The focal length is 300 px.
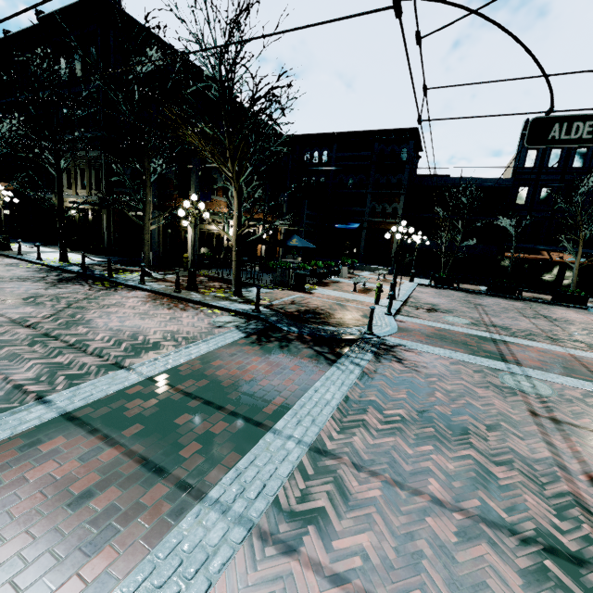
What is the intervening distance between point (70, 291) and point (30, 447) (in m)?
8.79

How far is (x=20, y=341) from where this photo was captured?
6.16 meters

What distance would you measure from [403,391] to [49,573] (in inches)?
205

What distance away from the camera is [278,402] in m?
4.85

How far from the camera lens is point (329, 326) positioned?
9.27 metres

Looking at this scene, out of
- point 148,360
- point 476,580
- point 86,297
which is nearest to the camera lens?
point 476,580

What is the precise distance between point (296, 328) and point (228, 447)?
201 inches

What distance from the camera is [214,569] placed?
94.3 inches

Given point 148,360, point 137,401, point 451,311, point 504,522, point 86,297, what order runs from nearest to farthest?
point 504,522 < point 137,401 < point 148,360 < point 86,297 < point 451,311

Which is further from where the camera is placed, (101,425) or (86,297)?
(86,297)

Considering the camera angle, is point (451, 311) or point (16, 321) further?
point (451, 311)

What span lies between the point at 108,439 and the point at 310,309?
7.68 m

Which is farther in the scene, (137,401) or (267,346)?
(267,346)

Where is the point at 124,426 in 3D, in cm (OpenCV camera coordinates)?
(-228, 173, 393)

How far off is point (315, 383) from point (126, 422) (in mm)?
3110

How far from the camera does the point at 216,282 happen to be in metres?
14.4

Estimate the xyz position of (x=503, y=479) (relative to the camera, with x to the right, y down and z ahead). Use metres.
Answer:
(2.57, 2.27, 3.68)

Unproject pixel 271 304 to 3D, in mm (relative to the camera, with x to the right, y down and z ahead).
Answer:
(-936, 289, 10891)

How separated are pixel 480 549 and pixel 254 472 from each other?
232cm

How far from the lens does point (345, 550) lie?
2648 millimetres

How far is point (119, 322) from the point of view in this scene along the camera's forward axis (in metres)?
7.82

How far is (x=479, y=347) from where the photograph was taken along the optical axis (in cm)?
870

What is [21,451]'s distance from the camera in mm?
3363
